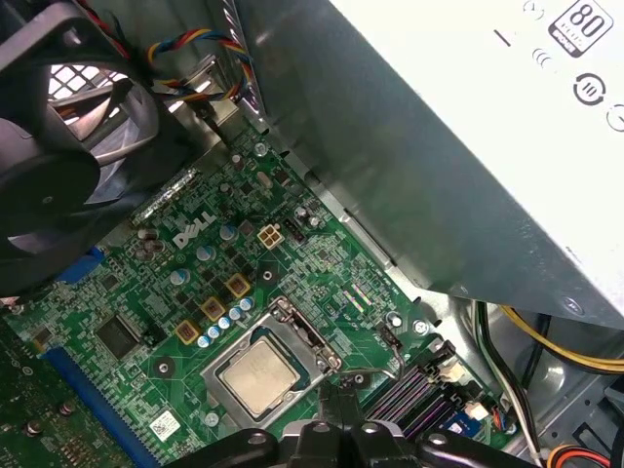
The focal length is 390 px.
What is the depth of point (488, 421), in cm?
20.9
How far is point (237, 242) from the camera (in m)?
0.215
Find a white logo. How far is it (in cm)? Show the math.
Location: (191, 231)
Opposite edges: (176, 244), (209, 216)
Span in the image = sqrt((209 - 176)^2 + (244 - 216)^2) = 43 px
Real span: about 2.4 cm
Distance = focal length * real span / span in the image = 390 * 2.4 / 43 = 21.8 cm
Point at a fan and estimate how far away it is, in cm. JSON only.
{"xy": [74, 177], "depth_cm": 11.9}
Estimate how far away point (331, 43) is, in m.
0.090
